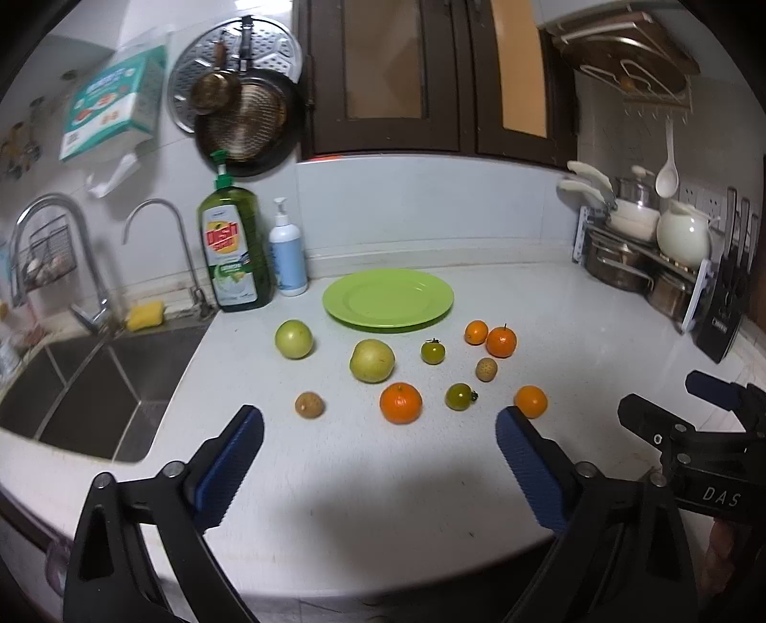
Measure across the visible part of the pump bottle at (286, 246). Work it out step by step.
Real size ≈ 6.3 cm
Endpoints: (269, 250), (303, 243)
Apparent size = √((303 − 269)² + (250 − 243)²) = 35 px
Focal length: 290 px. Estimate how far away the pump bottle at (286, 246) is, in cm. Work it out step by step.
Depth = focal length × real size ÷ apparent size = 290 × 6.3 ÷ 35 = 52.2 cm
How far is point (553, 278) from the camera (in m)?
0.603
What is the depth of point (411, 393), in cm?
27.8
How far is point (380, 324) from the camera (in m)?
0.414
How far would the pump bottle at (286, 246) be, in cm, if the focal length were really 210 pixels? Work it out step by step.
Depth = focal length × real size ÷ apparent size = 210 × 6.3 ÷ 35 = 37.8 cm
